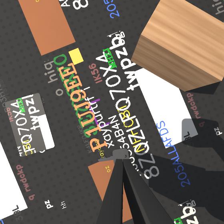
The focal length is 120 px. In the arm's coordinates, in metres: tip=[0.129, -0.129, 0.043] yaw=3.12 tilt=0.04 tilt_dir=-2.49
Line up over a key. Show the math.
Key: at (116, 155)
Where the gripper would land: (118, 153)
Error right in the picture ≈ -0.004 m
Error up in the picture ≈ -0.003 m
Picture right, in the arm's axes = (cos(yaw), sin(yaw)) = (cos(3.12), sin(3.12)) = (-1.000, 0.022)
Picture up, in the arm's axes = (-sin(yaw), cos(yaw)) = (-0.022, -1.000)
Move = error right × picture right + error up × picture up = -0.004 × (-1.000, 0.022) + (-0.003) × (-0.022, -1.000) = (0.004, 0.003) m
New position = tip + move = (0.129, -0.129) + (0.004, 0.003) = (0.133, -0.126) m
Distance to move = √(0.004² + 0.003²) = 0.005 m
Lined up before the move (within 0.02 m)? 0.005 < 0.02, so yes
